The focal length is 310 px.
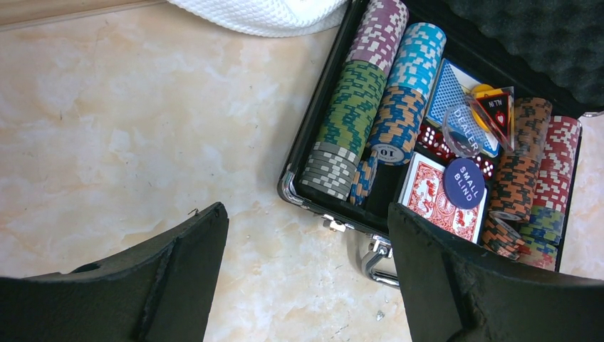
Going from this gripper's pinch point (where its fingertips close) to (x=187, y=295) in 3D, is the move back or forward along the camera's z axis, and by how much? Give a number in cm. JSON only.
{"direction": "back", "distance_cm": 4.9}

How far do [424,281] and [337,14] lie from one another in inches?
9.80

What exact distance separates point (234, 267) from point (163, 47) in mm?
182

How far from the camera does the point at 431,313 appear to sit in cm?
9.7

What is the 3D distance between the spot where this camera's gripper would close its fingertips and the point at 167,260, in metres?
0.075

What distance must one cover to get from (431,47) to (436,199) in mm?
133

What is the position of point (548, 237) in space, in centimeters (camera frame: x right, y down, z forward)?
(23.2, 6.4, 29.3)

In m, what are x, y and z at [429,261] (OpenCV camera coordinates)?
(0.040, 0.029, 0.099)

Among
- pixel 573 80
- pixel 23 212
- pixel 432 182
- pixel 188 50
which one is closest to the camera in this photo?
pixel 23 212

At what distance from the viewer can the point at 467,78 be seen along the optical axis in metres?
0.303

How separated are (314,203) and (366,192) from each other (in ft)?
0.161

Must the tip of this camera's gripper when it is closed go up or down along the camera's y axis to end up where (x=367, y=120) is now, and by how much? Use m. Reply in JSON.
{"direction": "up", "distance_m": 0.059}

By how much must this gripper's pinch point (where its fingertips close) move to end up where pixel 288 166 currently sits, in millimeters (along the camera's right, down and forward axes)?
(-15, -23, 89)

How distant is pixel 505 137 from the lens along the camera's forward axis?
0.955 ft

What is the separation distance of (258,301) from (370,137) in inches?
6.31

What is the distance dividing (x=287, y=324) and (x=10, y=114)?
0.250 m

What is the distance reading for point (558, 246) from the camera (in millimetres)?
306

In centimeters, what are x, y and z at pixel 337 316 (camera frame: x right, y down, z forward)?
(2.7, 12.6, 26.5)

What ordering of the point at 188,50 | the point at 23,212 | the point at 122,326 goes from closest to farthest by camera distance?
the point at 122,326 → the point at 23,212 → the point at 188,50

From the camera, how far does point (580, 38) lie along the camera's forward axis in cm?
25.8

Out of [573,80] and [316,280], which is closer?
[316,280]

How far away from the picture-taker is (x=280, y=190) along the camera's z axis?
0.781 ft

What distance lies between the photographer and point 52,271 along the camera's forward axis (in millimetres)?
204

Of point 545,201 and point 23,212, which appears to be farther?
point 545,201

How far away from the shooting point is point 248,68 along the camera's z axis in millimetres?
261

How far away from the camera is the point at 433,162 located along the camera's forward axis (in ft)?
0.909

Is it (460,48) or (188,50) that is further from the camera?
(460,48)
